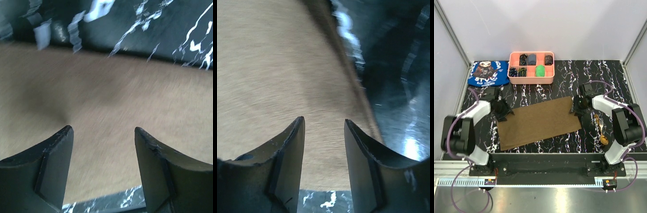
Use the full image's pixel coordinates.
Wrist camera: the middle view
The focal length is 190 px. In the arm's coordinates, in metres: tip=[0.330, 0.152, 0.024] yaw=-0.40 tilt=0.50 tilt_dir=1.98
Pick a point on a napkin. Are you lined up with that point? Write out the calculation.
Napkin: at (255, 63)
Spot straight below the gripper: (330, 111)
Offset right in the image ~ -0.069 m
Offset up in the image ~ 0.036 m
Image right, in the arm's axes = (cos(yaw), sin(yaw)) = (cos(-0.40), sin(-0.40)) = (0.921, -0.389)
Image up, in the arm's axes = (-sin(yaw), cos(yaw)) = (0.389, 0.921)
Move = offset right * image right + offset up * image up = -0.069 * (0.921, -0.389) + 0.036 * (0.389, 0.921) = (-0.050, 0.060) m
Target = tip + move = (0.330, 0.152) + (-0.050, 0.060) = (0.280, 0.212) m
Length of the move = sqrt((-0.050)**2 + 0.060**2) = 0.078 m
Lined up (within 0.02 m)? 0.078 >= 0.02, so no
